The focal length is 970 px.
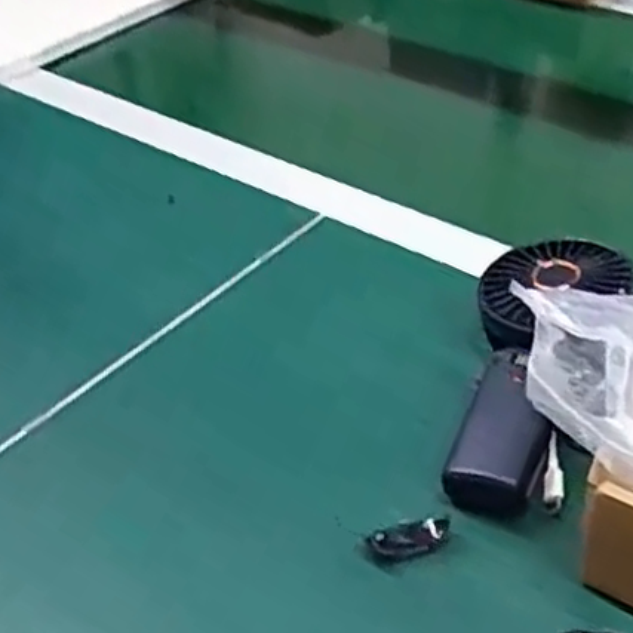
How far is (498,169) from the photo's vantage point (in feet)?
5.52

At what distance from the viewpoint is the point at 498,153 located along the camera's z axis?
64.11 inches

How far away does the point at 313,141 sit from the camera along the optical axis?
1741mm

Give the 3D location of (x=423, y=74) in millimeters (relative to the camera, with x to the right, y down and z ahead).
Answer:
(142, -319, 1308)

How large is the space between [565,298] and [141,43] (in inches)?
45.69

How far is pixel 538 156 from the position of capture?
1.62 metres

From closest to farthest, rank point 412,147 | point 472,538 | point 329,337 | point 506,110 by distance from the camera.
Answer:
point 472,538 < point 329,337 < point 506,110 < point 412,147

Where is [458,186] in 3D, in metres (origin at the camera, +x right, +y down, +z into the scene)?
(0.265, -0.242, 1.820)

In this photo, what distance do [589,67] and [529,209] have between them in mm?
585

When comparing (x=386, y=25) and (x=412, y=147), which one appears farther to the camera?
(x=412, y=147)

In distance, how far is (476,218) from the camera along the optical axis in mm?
1839

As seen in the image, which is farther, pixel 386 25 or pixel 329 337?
pixel 386 25

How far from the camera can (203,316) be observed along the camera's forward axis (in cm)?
65.4

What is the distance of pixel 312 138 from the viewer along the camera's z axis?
1.74 m

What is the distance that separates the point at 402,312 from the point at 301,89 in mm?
1023

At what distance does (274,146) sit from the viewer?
1.72 metres

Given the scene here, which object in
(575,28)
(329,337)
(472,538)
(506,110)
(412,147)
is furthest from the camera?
(412,147)

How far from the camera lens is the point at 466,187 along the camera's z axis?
1.81m

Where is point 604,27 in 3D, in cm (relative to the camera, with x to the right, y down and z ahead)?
(34.3, -34.3, 117.3)

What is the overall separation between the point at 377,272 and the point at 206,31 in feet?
2.83

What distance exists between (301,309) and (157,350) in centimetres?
11.3

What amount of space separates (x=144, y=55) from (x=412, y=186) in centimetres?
56.3
